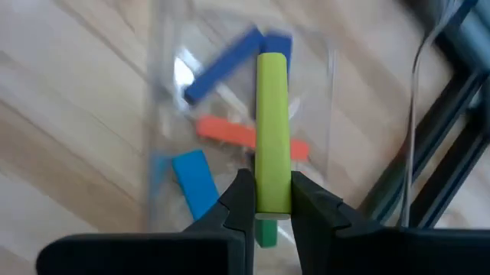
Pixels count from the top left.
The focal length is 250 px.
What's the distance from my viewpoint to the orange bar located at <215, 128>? Close to 18.3 cm.
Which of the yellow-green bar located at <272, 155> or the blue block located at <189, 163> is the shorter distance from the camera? Should be the yellow-green bar.
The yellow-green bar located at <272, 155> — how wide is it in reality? Somewhere near 1.4 cm.
